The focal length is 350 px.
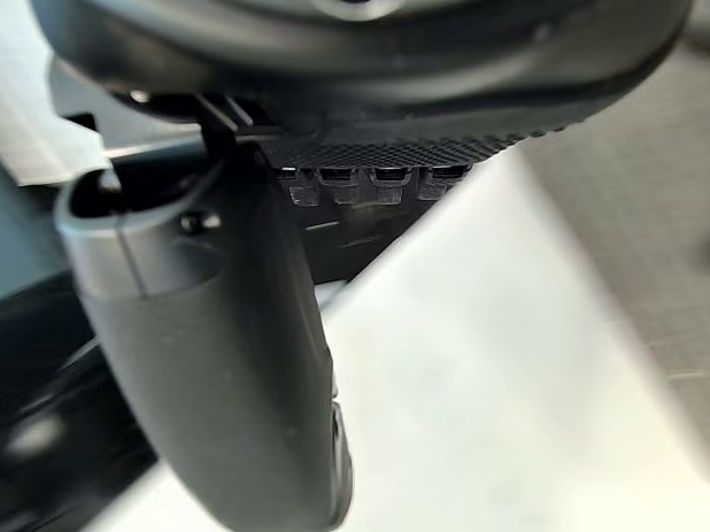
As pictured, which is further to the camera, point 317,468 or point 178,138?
point 317,468

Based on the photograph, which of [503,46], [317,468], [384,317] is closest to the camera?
[503,46]

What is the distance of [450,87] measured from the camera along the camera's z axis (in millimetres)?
49

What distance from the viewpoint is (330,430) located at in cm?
8.0

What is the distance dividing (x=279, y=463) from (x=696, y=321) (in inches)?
31.04

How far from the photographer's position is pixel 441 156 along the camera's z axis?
7.2 centimetres

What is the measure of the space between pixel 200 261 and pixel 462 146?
51 millimetres

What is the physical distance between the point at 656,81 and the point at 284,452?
2.152ft

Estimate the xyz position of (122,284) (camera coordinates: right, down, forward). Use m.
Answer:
(-0.031, 0.003, 0.047)

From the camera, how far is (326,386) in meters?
0.078

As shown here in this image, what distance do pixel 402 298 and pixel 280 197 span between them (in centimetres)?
23.5

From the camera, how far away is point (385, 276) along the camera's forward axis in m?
0.290

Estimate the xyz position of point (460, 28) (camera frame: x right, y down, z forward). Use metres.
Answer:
(0.013, -0.030, 0.044)

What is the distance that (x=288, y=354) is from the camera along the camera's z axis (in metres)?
0.062

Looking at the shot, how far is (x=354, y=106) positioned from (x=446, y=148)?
0.024 metres

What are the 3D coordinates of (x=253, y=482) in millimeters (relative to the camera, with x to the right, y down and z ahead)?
(-20, 43, 69)

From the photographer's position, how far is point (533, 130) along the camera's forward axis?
0.061 m

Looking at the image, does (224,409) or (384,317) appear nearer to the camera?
(224,409)

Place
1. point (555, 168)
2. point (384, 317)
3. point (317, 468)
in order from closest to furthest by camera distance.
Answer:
point (317, 468) → point (384, 317) → point (555, 168)

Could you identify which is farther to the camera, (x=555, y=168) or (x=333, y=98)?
(x=555, y=168)

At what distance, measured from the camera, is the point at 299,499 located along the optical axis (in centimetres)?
7.7

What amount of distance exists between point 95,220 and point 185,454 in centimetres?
4.3

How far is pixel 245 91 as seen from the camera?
0.049m
